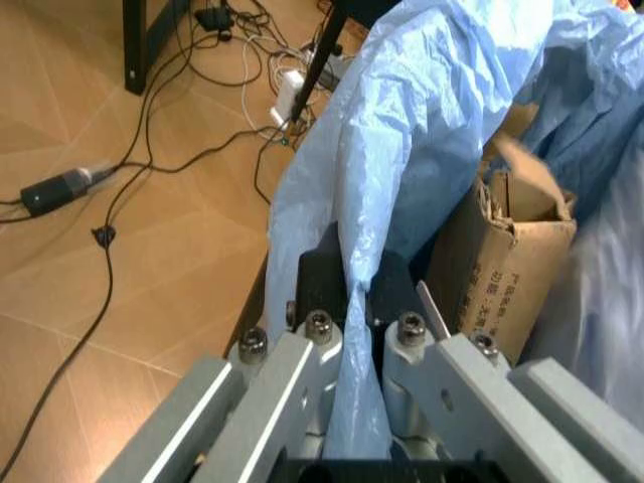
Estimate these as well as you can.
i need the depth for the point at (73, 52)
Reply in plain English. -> Estimated at 105.5 cm.
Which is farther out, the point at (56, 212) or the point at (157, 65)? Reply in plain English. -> The point at (157, 65) lies farther out.
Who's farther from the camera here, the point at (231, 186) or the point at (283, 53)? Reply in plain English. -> The point at (283, 53) is further.
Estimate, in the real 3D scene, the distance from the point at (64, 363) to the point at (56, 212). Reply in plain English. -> It's about 30.5 cm.
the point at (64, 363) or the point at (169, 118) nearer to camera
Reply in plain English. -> That would be the point at (64, 363).
